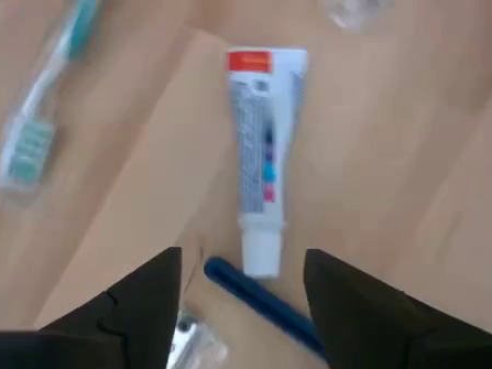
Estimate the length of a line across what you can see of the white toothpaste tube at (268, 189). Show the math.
Physical span ~ 10.1 cm
Endpoints: (268, 47), (268, 277)
Span in the image = 277 - 47 = 230 px
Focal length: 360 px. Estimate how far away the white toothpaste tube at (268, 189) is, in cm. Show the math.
Distance from the camera = focal length * physical span / span in the image = 360 * 10.1 / 230 = 15.8 cm
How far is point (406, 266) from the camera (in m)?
0.16
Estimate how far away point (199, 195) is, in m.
0.17
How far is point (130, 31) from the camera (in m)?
0.18
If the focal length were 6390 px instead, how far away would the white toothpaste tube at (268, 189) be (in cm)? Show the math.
Distance from the camera = focal length * physical span / span in the image = 6390 * 10.1 / 230 = 280.6 cm
